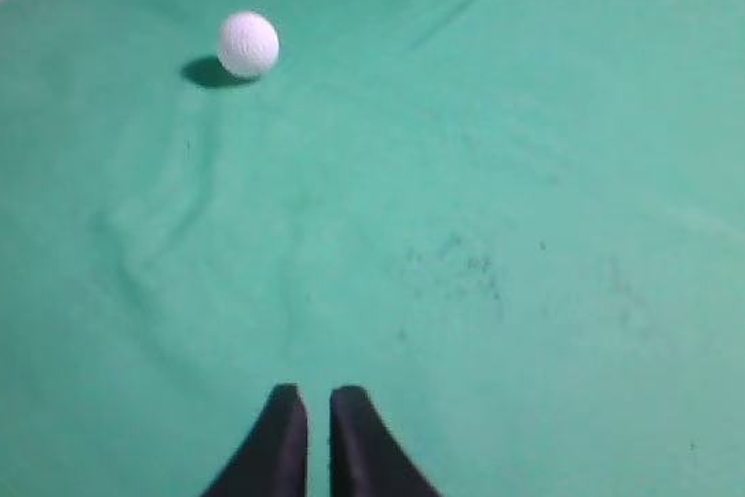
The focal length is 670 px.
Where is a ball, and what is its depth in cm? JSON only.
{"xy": [247, 37], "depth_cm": 42.2}
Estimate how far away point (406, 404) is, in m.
0.274
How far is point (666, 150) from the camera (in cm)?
39.5
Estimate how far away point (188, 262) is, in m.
0.329
